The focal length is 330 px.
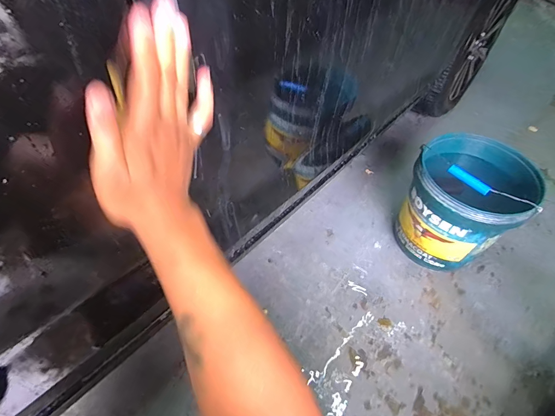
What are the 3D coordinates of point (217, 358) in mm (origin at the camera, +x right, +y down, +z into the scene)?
(-50, 126, 275)

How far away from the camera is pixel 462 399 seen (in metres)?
0.804

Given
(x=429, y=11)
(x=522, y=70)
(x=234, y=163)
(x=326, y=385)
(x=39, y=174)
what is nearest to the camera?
(x=39, y=174)

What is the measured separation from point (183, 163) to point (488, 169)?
38.83 inches

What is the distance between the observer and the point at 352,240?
3.627 feet

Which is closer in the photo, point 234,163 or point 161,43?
point 161,43

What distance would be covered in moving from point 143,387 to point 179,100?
2.504 feet

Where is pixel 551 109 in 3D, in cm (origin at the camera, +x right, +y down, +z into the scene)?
(141.3, -50.8, 172.2)

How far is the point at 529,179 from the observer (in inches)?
35.09

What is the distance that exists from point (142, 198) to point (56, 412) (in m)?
0.471

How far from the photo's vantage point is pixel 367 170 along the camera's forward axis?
1.318m

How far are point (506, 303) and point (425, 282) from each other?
9.26 inches

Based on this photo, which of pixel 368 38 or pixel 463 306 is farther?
pixel 463 306

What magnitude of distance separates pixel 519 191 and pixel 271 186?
74.1 centimetres

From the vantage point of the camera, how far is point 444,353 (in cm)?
88.7

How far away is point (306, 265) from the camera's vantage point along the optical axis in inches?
41.42

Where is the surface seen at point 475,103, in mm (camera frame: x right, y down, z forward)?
(1061, -559, 1780)

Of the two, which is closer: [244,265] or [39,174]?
[39,174]

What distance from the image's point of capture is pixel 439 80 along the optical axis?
4.187ft

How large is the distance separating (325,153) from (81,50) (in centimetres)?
52.7

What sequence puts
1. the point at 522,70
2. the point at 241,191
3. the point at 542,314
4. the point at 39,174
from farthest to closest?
the point at 522,70 → the point at 542,314 → the point at 241,191 → the point at 39,174

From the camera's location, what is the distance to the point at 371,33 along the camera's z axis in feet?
1.879

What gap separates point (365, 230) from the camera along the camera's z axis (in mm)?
1133
